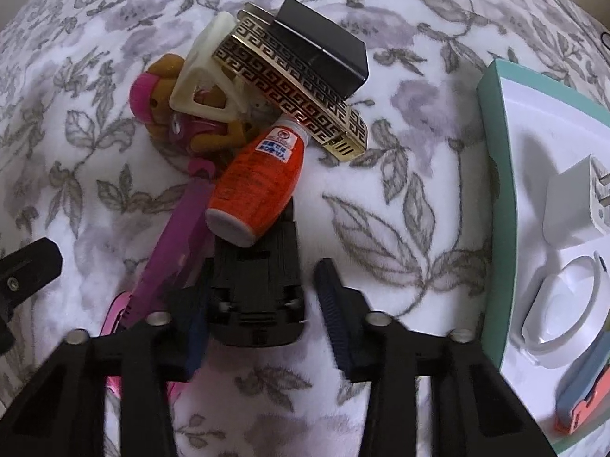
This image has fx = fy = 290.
If y counts upward from the bottom of the image, does min(y of the orange bottle seen at (x=256, y=178), y of the black toy car) equal the y of the orange bottle seen at (x=256, y=178)? -> No.
If you crop this photo a little at a time from the bottom edge, which of the orange bottle seen at (x=256, y=178) or the black toy car gets cut off first? -> The black toy car.
